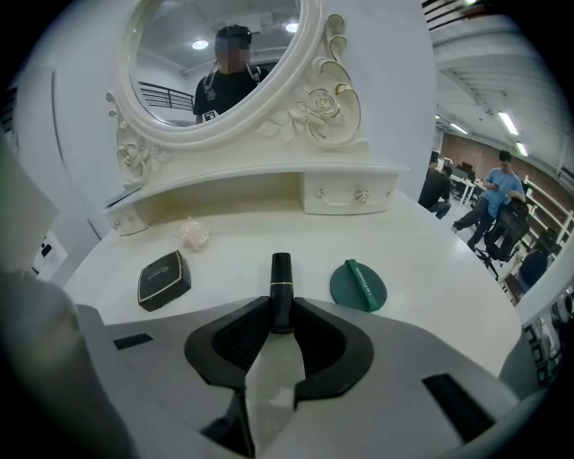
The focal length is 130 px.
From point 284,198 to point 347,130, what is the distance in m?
0.201

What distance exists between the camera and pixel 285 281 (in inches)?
4.72

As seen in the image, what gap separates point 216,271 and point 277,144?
26.3 centimetres

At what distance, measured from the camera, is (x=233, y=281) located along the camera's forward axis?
5.43 inches

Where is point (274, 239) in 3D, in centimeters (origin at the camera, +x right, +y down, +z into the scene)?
(-1.6, 1.3, 18.9)

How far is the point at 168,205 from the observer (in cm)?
31.0

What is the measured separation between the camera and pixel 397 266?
0.131 metres

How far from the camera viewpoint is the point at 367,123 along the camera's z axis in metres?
0.223

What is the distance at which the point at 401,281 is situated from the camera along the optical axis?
115 mm

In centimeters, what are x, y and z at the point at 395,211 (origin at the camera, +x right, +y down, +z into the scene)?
(21.9, -3.9, 22.8)

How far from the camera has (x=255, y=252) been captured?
17.2 cm

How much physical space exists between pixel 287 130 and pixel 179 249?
0.982 ft

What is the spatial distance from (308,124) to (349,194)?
6.76 inches

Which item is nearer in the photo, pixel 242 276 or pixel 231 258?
pixel 242 276

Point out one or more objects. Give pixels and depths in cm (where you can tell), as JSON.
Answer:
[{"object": "white tabletop", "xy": [421, 269]}, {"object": "black compact", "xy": [162, 278]}, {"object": "pale crumpled wad", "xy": [191, 235], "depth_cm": 16.6}, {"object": "black lipstick tube", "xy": [281, 272], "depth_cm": 12.5}, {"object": "green disc", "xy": [359, 285], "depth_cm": 11.1}]

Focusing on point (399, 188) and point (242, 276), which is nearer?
point (242, 276)

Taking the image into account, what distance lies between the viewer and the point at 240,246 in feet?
0.595

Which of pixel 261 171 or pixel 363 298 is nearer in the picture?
pixel 363 298
